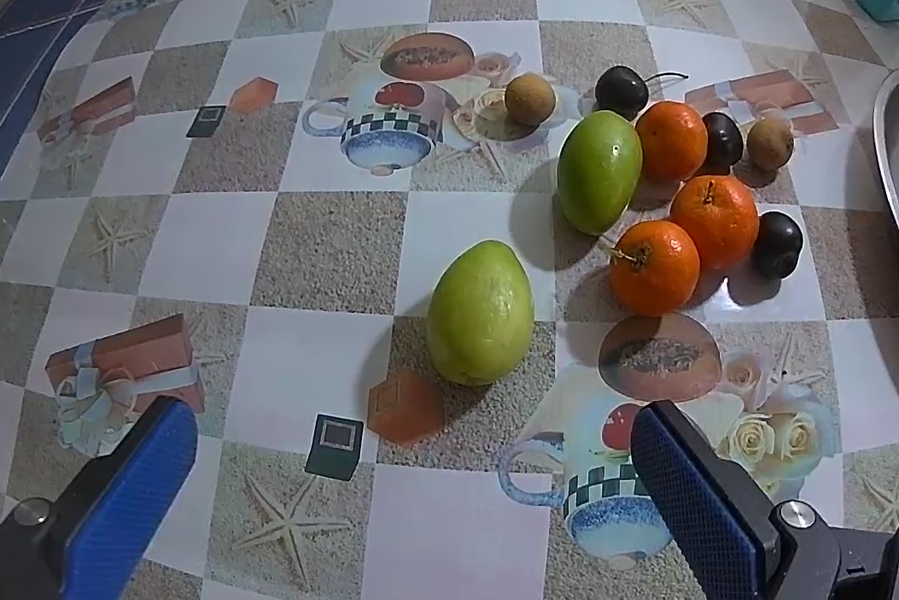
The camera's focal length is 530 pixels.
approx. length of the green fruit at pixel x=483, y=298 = 5 cm
